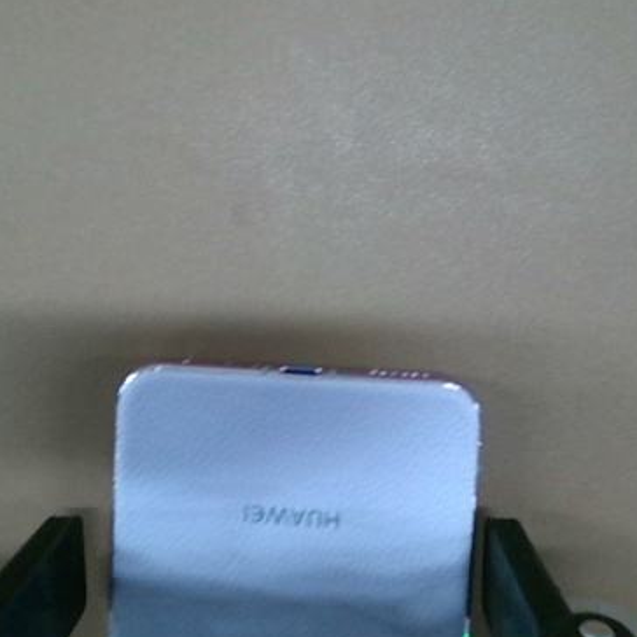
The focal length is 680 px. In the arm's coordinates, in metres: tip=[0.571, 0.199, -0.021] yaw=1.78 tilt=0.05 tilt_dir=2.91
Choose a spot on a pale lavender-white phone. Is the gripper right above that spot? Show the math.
Pale lavender-white phone: pixel (296, 525)
Going straight down, the gripper lands at: (284, 533)
Offset right in the picture ~ 0.004 m
Offset up in the picture ~ 0.013 m
Picture right, in the arm's axes = (cos(yaw), sin(yaw)) = (cos(1.78), sin(1.78)) = (-0.208, 0.978)
Picture up, in the arm's axes = (-sin(yaw), cos(yaw)) = (-0.978, -0.208)
Move = offset right * picture right + offset up * picture up = 0.004 * (-0.208, 0.978) + 0.013 * (-0.978, -0.208) = (-0.014, 0.001) m
Target = tip + move = (0.571, 0.199) + (-0.014, 0.001) = (0.557, 0.200) m
Distance to move = sqrt((-0.014)**2 + 0.001**2) = 0.014 m
Lined up (within 0.02 m)? 0.014 < 0.02, so yes
